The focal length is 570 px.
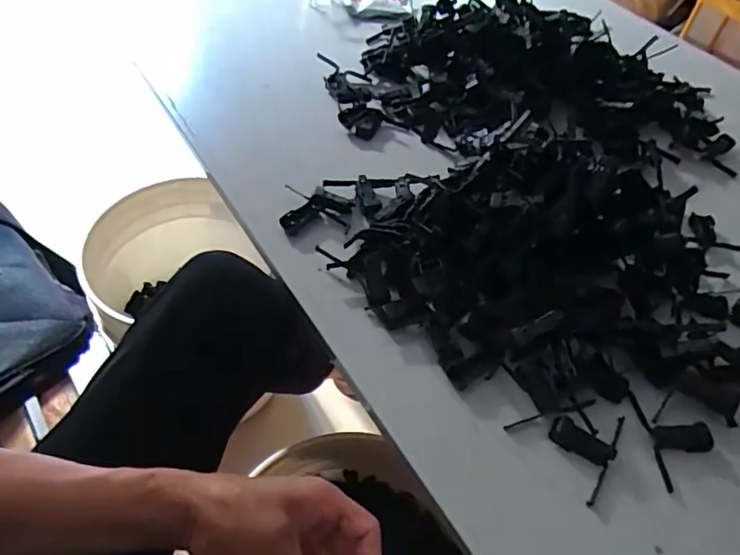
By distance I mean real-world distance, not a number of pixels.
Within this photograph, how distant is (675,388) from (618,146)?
1.087 feet

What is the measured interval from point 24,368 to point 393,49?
2.105 feet

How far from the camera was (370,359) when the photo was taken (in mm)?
508

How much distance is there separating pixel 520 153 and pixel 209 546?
1.382 feet

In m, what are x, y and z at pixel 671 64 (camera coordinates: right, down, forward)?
(0.415, -0.295, 0.817)

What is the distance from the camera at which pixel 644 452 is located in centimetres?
46.7

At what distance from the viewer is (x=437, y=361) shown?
19.85 inches

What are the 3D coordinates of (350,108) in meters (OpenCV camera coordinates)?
(-0.026, -0.220, 0.744)

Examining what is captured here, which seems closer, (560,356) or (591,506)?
(591,506)

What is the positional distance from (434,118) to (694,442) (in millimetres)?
440

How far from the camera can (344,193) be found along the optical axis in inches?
24.36

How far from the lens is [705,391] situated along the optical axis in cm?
49.9

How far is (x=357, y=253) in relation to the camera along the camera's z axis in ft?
1.86

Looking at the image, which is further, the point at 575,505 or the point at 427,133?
the point at 427,133

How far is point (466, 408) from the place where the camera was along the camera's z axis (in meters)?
0.48

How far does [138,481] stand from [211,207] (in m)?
0.69

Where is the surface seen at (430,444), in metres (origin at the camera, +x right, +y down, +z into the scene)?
(0.047, 0.132, 0.454)

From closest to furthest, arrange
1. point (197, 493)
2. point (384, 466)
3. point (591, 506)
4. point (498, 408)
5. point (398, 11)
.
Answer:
point (197, 493)
point (591, 506)
point (498, 408)
point (384, 466)
point (398, 11)

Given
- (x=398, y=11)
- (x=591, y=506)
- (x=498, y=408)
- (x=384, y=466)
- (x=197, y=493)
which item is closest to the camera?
(x=197, y=493)

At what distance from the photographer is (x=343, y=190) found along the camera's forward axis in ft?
2.04

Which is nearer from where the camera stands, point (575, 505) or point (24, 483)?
point (24, 483)

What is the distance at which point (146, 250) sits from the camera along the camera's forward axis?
98.9cm

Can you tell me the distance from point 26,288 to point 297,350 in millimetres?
447
